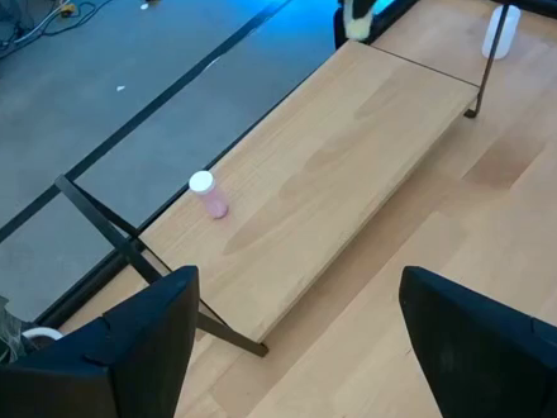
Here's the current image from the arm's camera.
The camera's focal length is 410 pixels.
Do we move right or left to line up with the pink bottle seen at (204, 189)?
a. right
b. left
b
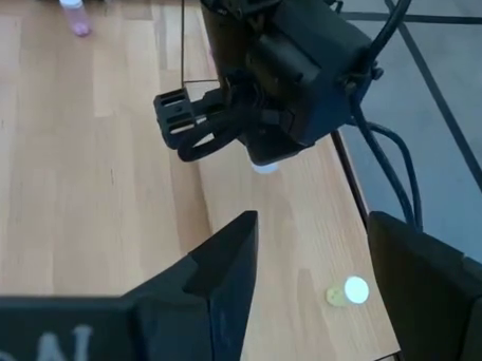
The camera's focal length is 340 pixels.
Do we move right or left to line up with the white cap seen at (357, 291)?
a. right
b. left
a
